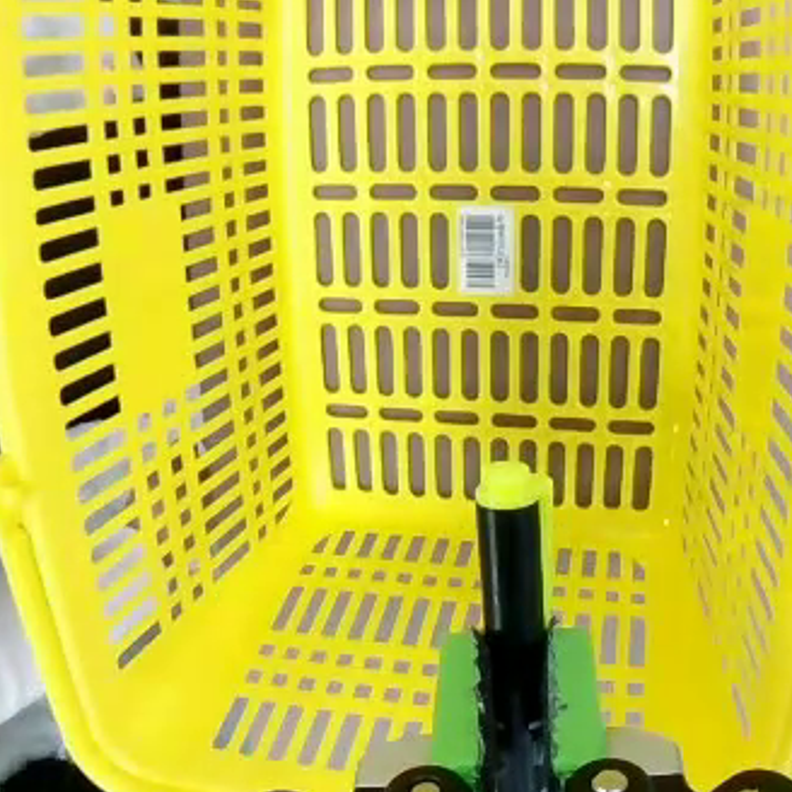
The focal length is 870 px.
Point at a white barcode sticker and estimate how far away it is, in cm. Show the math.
Location: (488, 249)
Opposite edges: (486, 206), (486, 293)
Apparent size = 293 - 206 = 87 px
True size: about 3.9 cm
Depth = focal length * true size / apparent size = 870 * 3.9 / 87 = 39.0 cm
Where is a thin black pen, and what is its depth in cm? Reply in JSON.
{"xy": [508, 534], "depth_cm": 13.3}
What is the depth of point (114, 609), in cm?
29.7
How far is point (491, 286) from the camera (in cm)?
38.8
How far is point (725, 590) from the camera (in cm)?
31.5
